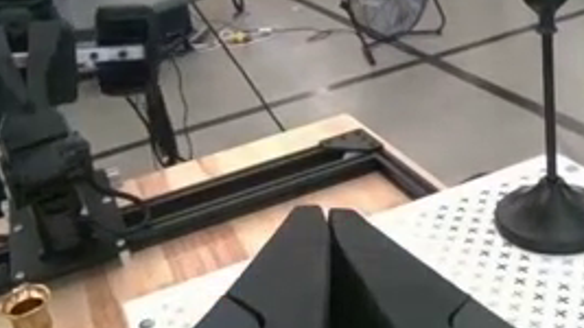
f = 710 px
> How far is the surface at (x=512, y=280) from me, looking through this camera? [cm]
40.3 centimetres
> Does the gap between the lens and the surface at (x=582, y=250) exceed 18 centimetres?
yes
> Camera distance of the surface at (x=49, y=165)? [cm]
71.2 centimetres
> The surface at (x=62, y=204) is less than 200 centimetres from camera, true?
yes
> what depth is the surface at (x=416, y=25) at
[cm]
401.9 centimetres
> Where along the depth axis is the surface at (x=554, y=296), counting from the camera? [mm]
386 millimetres
